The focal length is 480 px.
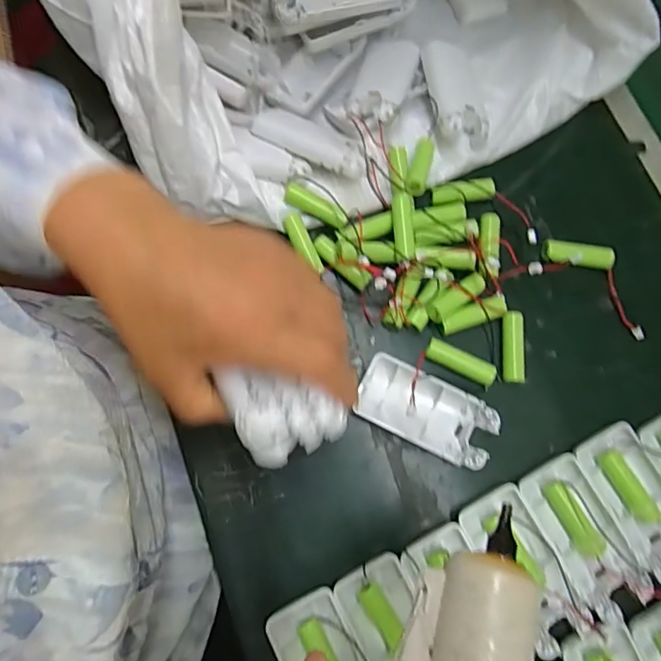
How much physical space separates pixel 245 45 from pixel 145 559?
1.256 feet

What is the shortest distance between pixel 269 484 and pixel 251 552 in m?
0.044

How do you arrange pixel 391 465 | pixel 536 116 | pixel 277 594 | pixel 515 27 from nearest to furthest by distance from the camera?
pixel 277 594 < pixel 391 465 < pixel 536 116 < pixel 515 27

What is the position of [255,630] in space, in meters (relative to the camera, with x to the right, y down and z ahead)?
(-0.046, 0.183, 0.295)

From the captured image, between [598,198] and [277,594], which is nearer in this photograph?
[277,594]

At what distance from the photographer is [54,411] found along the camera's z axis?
0.721 feet

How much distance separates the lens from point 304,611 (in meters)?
0.295

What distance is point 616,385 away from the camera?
343 millimetres

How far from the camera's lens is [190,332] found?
0.731 ft

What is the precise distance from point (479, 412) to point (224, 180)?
0.245 metres

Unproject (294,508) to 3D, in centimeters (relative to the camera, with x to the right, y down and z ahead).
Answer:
(-2.4, 11.9, 32.2)

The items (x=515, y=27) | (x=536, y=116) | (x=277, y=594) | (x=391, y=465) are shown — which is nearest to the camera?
(x=277, y=594)

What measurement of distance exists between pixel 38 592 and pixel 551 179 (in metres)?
0.430

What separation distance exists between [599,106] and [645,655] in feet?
1.295

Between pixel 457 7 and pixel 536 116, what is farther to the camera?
pixel 457 7

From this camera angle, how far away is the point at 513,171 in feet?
1.273

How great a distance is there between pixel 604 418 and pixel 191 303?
29.0 cm

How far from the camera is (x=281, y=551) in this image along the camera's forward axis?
313 mm

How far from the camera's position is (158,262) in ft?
0.709

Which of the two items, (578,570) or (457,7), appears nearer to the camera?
(578,570)

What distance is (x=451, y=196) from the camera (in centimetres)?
36.7

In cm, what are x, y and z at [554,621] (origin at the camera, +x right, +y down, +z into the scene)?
(13.7, 17.7, 29.4)

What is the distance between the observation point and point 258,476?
327mm
